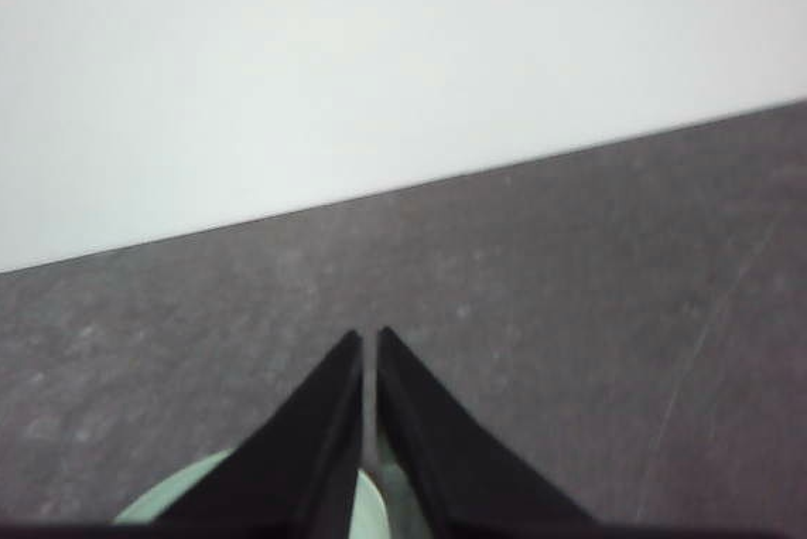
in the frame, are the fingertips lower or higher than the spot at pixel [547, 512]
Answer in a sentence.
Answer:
The fingertips are higher in the frame.
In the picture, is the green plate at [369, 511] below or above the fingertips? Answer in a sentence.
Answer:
The green plate at [369, 511] appears below the fingertips in the picture.
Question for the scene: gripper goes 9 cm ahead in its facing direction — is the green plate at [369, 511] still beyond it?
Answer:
yes
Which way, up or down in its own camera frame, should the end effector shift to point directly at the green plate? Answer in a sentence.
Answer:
I'd say down.
